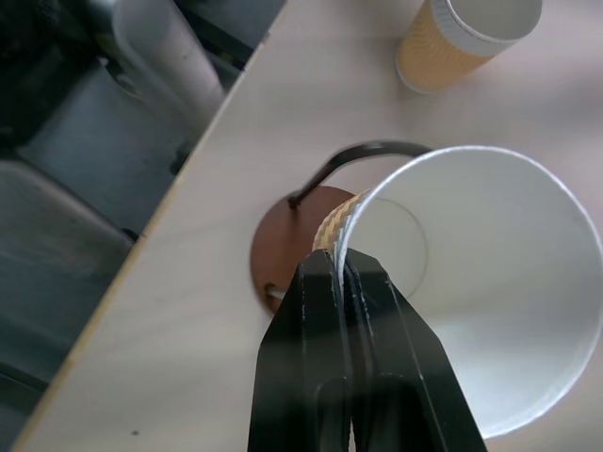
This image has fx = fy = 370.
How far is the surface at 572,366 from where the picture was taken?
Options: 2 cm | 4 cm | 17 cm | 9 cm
9 cm
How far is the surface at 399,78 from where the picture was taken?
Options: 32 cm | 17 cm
32 cm
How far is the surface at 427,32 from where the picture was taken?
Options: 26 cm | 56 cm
26 cm
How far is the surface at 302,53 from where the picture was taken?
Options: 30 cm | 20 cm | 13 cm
30 cm
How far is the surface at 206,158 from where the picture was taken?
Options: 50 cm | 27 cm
27 cm
